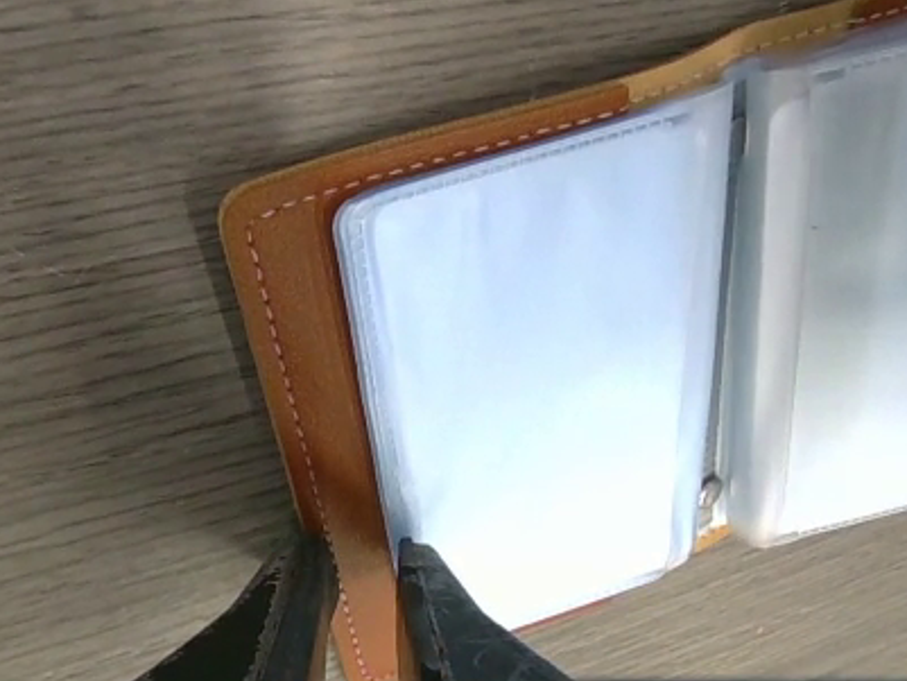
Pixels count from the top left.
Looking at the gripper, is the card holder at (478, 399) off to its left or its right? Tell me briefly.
Going by the photo, right.
